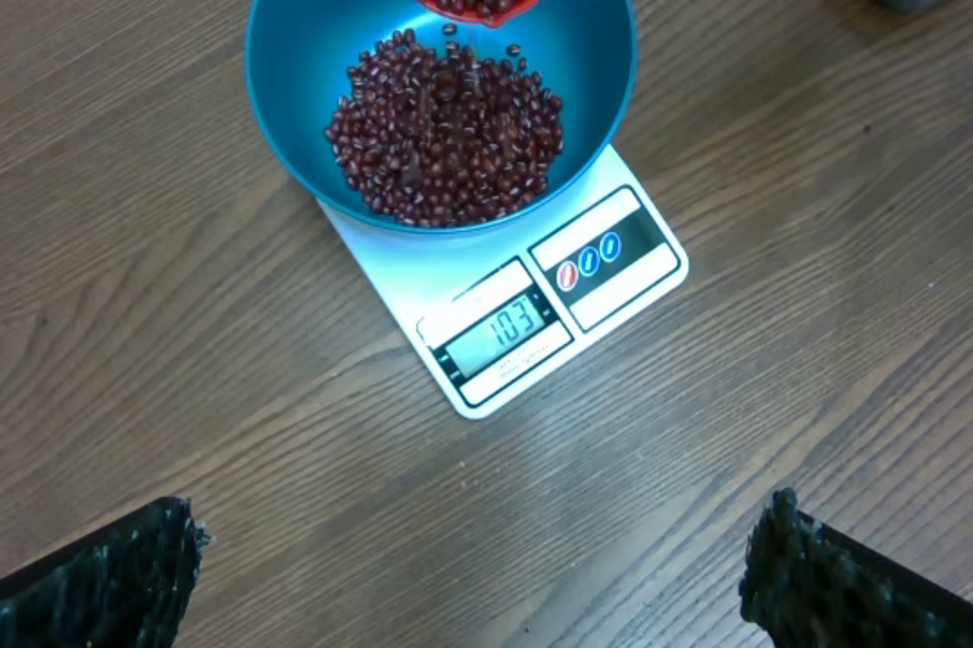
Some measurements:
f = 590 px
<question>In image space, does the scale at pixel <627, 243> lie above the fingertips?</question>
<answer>Yes.</answer>
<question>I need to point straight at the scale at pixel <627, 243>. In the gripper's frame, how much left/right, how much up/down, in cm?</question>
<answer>The sideways and vertical offset from the gripper's axis to the scale at pixel <627, 243> is 7.9 centimeters right and 2.8 centimeters down.</answer>
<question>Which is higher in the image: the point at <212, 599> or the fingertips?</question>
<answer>In the image, the fingertips appear higher than the point at <212, 599>.</answer>
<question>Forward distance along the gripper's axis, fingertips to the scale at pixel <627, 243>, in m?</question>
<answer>0.236 meters forward.</answer>
